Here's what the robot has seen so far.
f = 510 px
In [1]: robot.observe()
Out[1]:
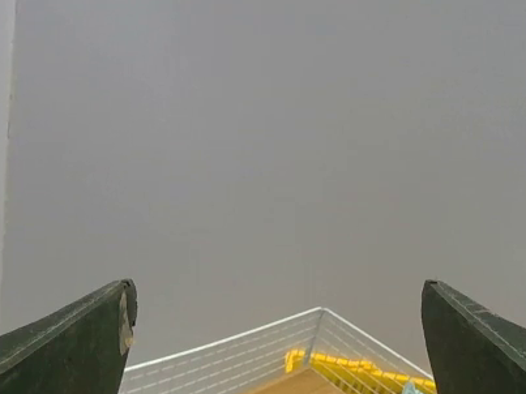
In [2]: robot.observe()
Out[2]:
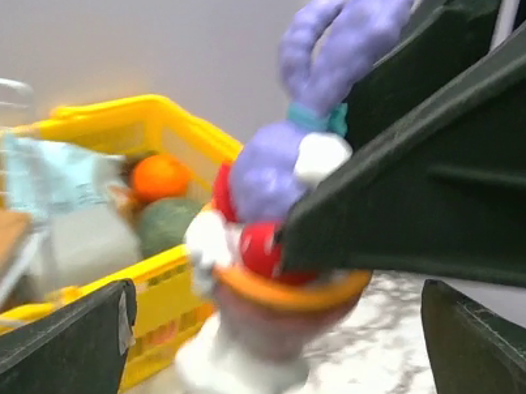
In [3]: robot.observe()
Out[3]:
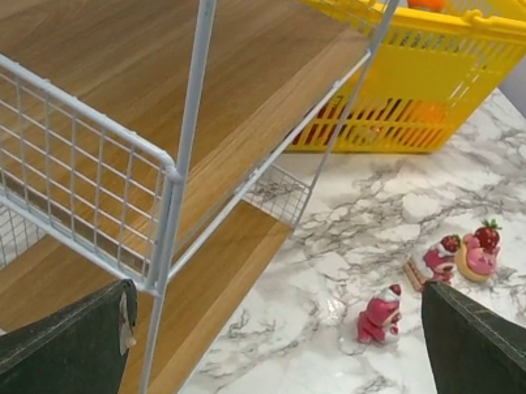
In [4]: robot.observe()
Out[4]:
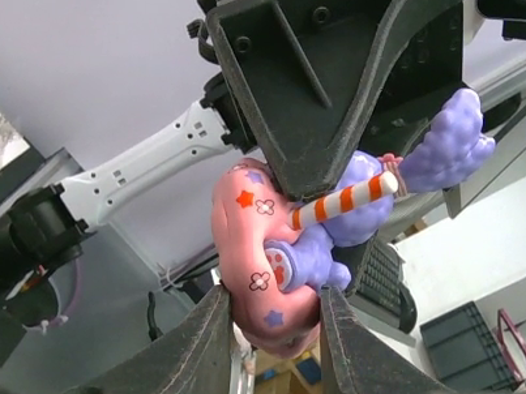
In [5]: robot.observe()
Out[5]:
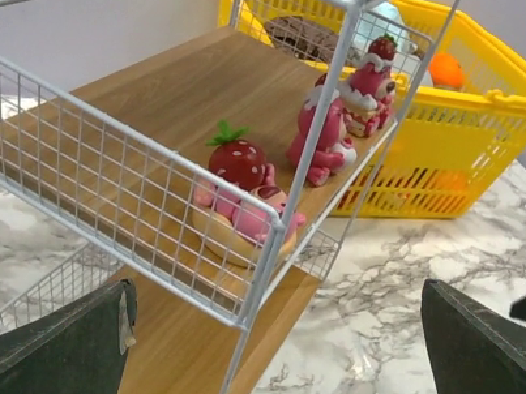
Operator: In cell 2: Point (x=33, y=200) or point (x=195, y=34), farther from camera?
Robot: point (x=195, y=34)
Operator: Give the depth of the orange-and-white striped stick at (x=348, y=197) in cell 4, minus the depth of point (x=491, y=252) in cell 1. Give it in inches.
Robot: -25.6
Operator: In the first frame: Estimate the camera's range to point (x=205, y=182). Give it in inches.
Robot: 29.7
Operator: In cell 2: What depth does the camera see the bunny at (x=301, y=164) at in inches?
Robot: 4.5
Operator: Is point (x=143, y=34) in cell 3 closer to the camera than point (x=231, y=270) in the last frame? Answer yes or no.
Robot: No.
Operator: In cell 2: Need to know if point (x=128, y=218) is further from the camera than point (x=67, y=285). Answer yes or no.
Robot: Yes.
